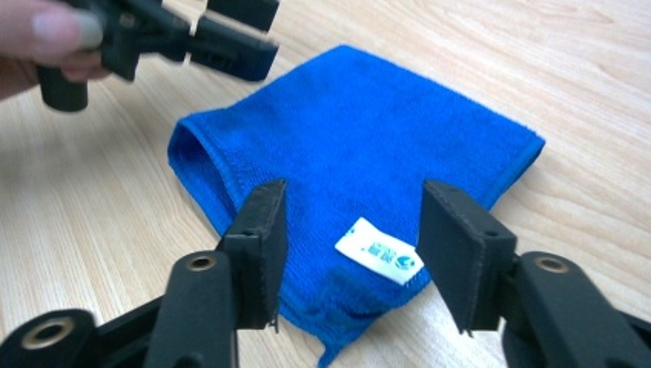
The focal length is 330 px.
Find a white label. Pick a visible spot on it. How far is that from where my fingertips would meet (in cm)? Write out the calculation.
Where the fingertips would meet: pixel (351, 203), depth ≈ 11.2 cm
White label: pixel (380, 261), depth ≈ 13.9 cm
Ahead = object depth - fingertip depth = 13.9 - 11.2 = 2.7 cm
Right of the fingertips ≈ 1.4 cm
Down from the fingertips ≈ 2.6 cm
Distance = sqrt(ahead^2 + right^2 + down^2) = sqrt(2.7^2 + 1.4^2 + 2.6^2) = 4.0 cm
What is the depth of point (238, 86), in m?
0.255
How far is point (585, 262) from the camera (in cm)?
14.3
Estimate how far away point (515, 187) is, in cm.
16.9
